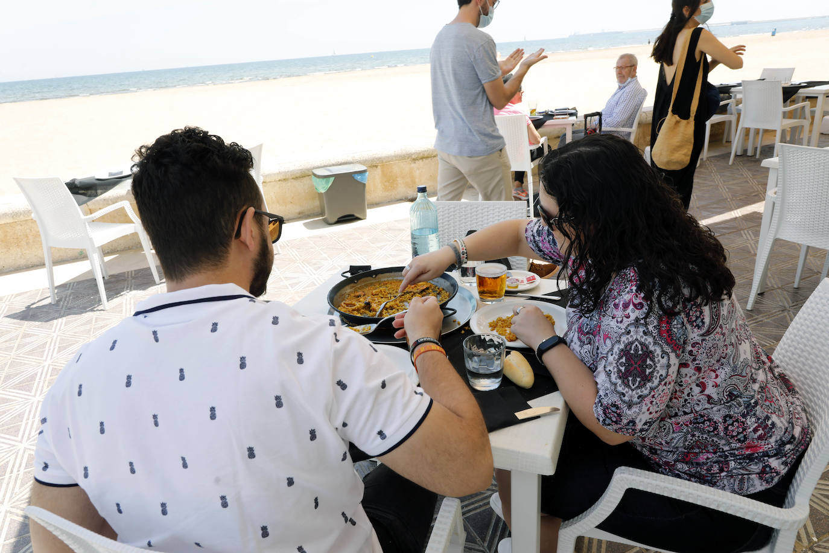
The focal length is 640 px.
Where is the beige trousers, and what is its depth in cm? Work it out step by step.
Pixel: (475, 175)
Endpoints: (438, 175), (511, 177)
Size in pixels = √((511 - 438)² + (177 - 175)²) = 73 px
Actual size ≈ 38.8 cm
Depth = focal length · actual size / size in pixels = 640 · 38.8 / 73 = 340.2 cm
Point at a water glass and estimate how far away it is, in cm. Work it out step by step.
Pixel: (484, 360)
Endpoints: (484, 334), (484, 390)
Size in pixels = 390 - 334 = 56 px
Actual size ≈ 11.5 cm
Depth = focal length · actual size / size in pixels = 640 · 11.5 / 56 = 131.4 cm
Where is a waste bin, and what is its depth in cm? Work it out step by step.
Pixel: (341, 191)
Endpoints: (339, 165), (343, 219)
Size in pixels = √((343 - 339)² + (219 - 165)²) = 54 px
Actual size ≈ 40.4 cm
Depth = focal length · actual size / size in pixels = 640 · 40.4 / 54 = 478.8 cm
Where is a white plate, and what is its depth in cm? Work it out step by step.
Pixel: (507, 311)
Endpoints: (469, 319), (565, 315)
Size in pixels = √((565 - 469)² + (319 - 315)²) = 96 px
Actual size ≈ 23.5 cm
Depth = focal length · actual size / size in pixels = 640 · 23.5 / 96 = 156.7 cm
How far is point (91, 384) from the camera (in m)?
0.986
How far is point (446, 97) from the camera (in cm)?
327.0
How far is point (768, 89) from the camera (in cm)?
557.0
